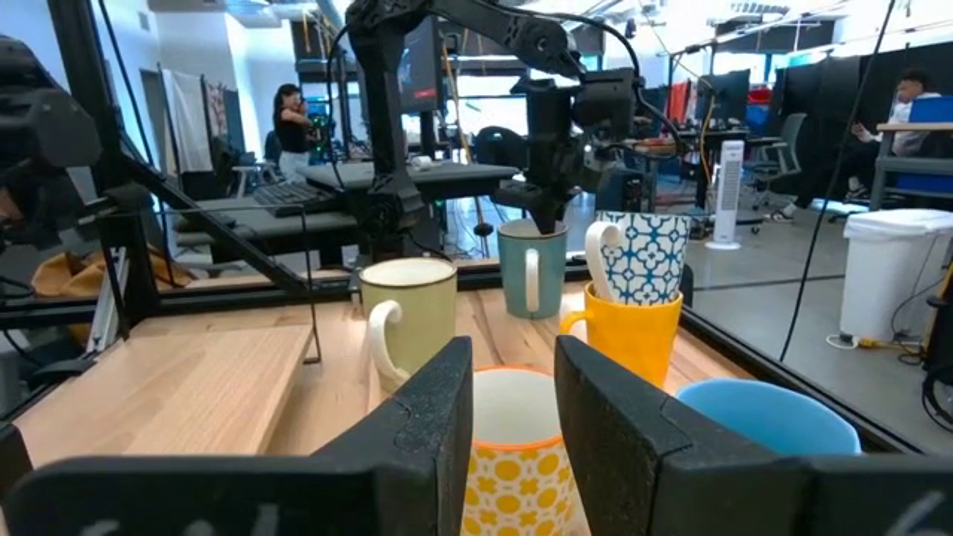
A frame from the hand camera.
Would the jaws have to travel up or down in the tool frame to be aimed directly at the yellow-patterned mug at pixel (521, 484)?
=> It's down.
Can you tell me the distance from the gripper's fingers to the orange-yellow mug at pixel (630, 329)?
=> Around 36.0 centimetres, I'd say.
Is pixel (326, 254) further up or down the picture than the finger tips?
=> In the picture, pixel (326, 254) appears further up.
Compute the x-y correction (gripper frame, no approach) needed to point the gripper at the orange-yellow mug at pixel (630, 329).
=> The gripper should go 13.2 centimetres right and 15.0 centimetres down.
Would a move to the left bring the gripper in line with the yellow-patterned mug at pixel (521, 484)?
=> nope
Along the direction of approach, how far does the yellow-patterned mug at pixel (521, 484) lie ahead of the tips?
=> Something like 9.0 centimetres.
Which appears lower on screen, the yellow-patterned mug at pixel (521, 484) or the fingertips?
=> The yellow-patterned mug at pixel (521, 484) is lower in the camera image.
